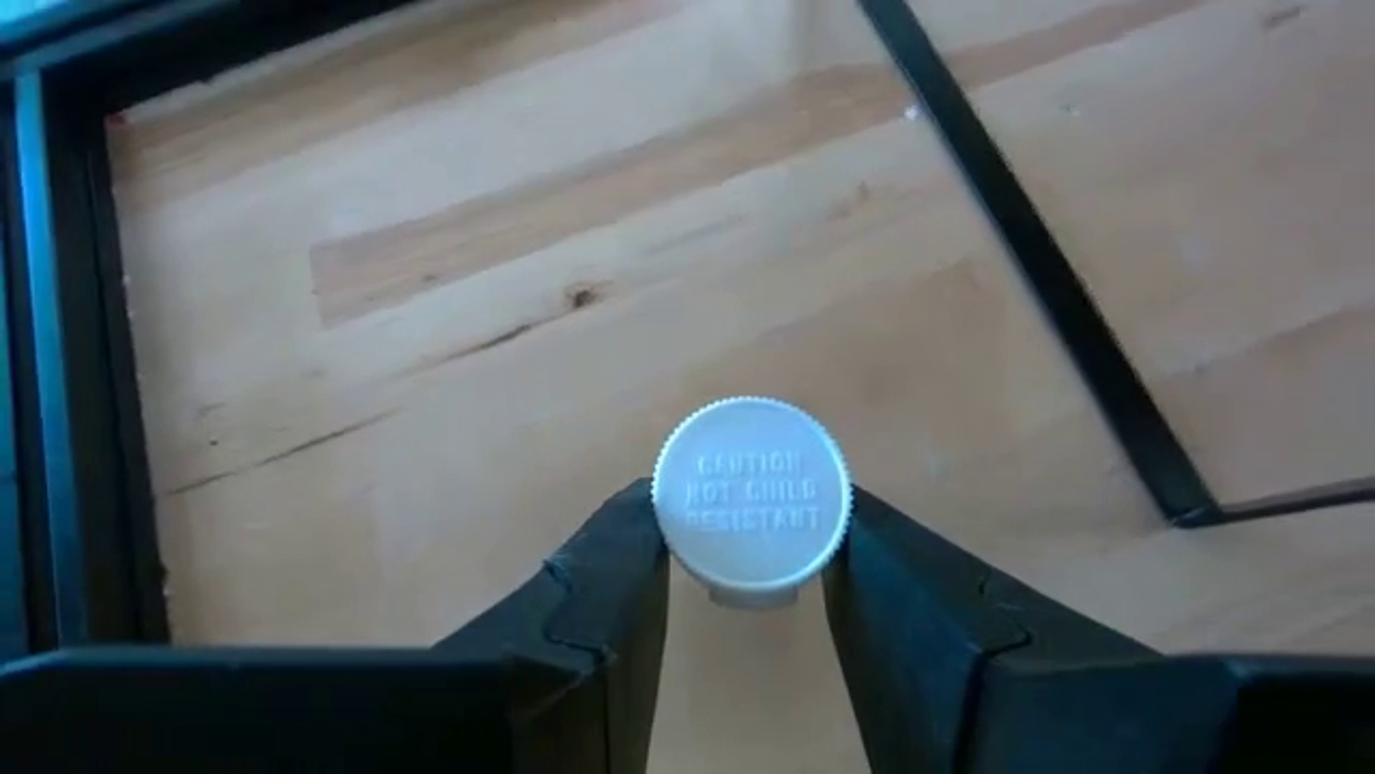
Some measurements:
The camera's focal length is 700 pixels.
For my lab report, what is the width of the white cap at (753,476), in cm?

My estimate is 2.6 cm.

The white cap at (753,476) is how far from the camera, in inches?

It's roughly 3.6 in from the lens.

